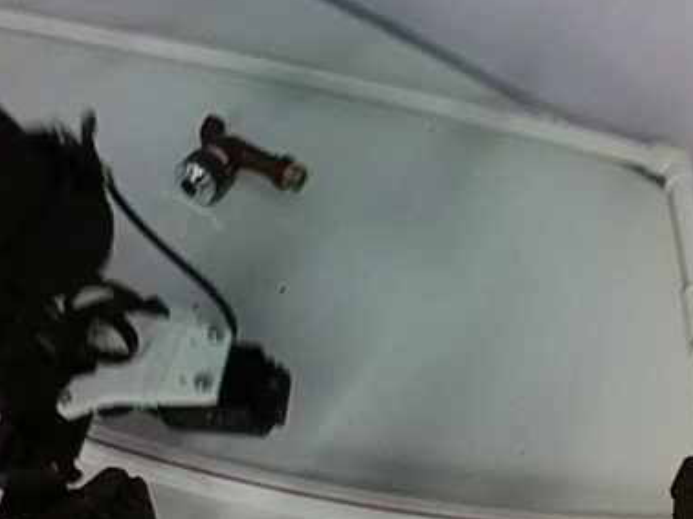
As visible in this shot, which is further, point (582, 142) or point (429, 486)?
point (582, 142)

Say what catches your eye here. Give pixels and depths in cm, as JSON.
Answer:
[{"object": "table", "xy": [477, 283], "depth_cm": 50.1}, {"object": "brown faucet", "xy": [250, 154], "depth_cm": 52.0}]

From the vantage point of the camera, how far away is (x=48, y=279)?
19.0 cm

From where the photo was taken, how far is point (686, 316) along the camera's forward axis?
50.6 centimetres

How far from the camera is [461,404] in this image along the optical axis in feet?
1.454

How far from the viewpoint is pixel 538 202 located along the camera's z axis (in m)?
0.559

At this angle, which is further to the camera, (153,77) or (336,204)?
(153,77)

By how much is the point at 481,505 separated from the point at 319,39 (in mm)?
487

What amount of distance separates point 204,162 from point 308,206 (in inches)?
3.69

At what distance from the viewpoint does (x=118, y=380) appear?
250mm

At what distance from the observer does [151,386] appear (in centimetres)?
24.3

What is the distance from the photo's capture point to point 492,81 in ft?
2.162

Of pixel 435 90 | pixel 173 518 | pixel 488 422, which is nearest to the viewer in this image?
pixel 173 518

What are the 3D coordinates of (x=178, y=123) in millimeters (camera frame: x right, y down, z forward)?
(-153, -120, 551)

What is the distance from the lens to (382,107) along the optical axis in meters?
0.598

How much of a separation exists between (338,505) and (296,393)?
83mm

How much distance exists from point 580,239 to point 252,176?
0.295m

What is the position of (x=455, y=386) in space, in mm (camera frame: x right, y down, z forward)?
(78, 93, 450)
